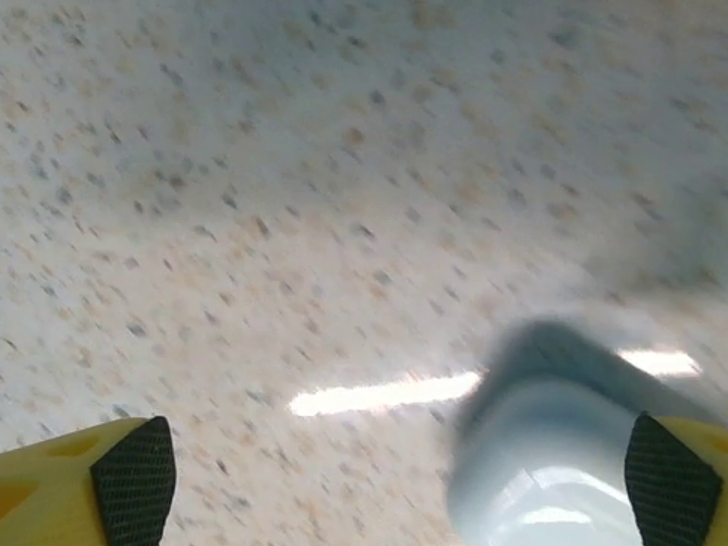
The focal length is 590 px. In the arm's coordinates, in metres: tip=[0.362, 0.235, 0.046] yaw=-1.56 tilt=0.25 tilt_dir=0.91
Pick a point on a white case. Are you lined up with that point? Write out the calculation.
White case: pixel (554, 477)
Where the gripper would land: (430, 343)
Offset right in the image: about 0.027 m
Offset up in the image: about -0.018 m
Image right, in the arm's axes = (cos(yaw), sin(yaw)) = (cos(-1.56), sin(-1.56)) = (0.011, -1.000)
Image up, in the arm's axes = (-sin(yaw), cos(yaw)) = (1.000, 0.011)
Move = offset right * image right + offset up * image up = 0.027 * (0.011, -1.000) + (-0.018) * (1.000, 0.011) = (-0.018, -0.027) m
Target = tip + move = (0.362, 0.235) + (-0.018, -0.027) = (0.344, 0.208) m
Distance to move = sqrt((-0.018)^2 + (-0.027)^2) = 0.032 m
Lined up (within 0.02 m)? 0.032 >= 0.02, so no
